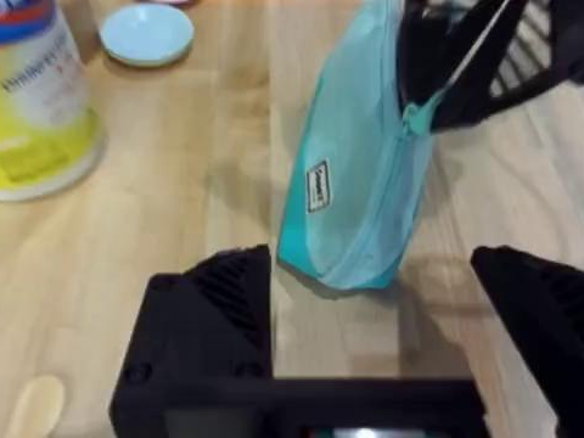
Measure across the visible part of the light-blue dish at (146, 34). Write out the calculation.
Physical size ≈ 8.0 cm
Opposite edges: (99, 35), (194, 35)
Apparent size = 194 - 99 = 95 px
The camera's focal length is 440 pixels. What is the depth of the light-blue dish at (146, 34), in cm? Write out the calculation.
Depth = focal length × physical size / apparent size = 440 × 8.0 / 95 = 37.1 cm
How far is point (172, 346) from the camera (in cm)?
11.4
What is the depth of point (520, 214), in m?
0.33
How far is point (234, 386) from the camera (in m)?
0.10
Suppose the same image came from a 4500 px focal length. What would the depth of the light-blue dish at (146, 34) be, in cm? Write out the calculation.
Depth = focal length × physical size / apparent size = 4500 × 8.0 / 95 = 378.9 cm
